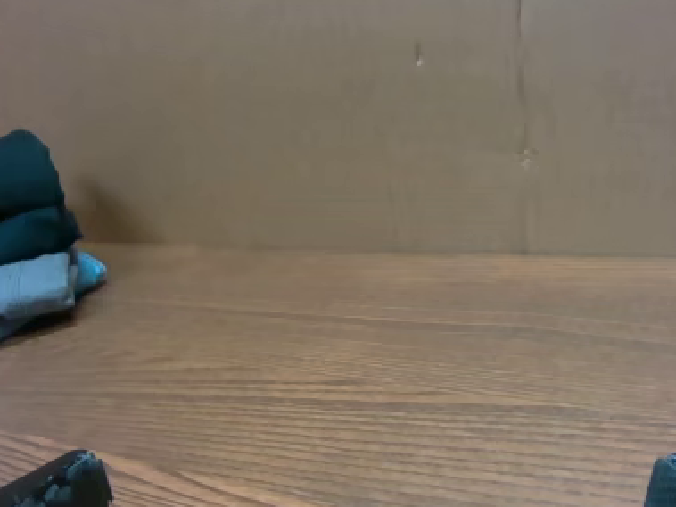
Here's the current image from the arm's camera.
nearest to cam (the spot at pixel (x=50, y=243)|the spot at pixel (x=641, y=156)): The spot at pixel (x=641, y=156)
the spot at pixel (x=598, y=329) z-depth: 0.47 meters
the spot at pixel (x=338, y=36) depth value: 0.61 meters
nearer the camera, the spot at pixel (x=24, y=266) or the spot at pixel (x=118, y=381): The spot at pixel (x=118, y=381)
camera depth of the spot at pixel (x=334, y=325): 0.55 meters
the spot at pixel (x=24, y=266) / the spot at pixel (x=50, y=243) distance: 0.04 meters
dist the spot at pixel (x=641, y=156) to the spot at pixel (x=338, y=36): 0.33 meters
